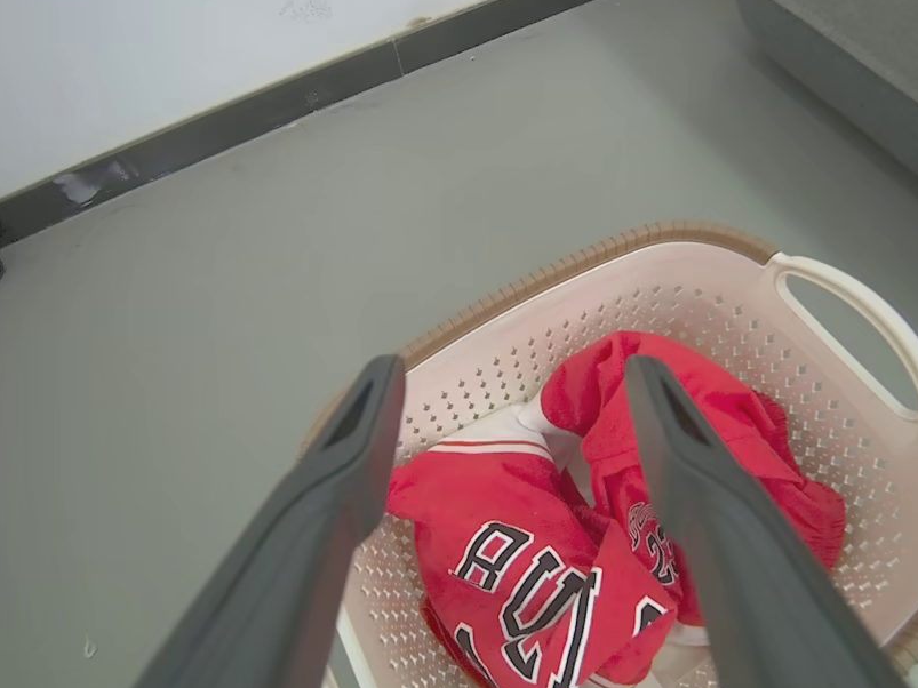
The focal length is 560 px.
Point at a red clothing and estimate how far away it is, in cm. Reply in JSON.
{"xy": [483, 498], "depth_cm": 30.4}
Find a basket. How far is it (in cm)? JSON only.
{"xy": [860, 434], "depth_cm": 30.1}
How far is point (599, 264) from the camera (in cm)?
32.3
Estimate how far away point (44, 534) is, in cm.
42.3
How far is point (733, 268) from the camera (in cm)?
32.7
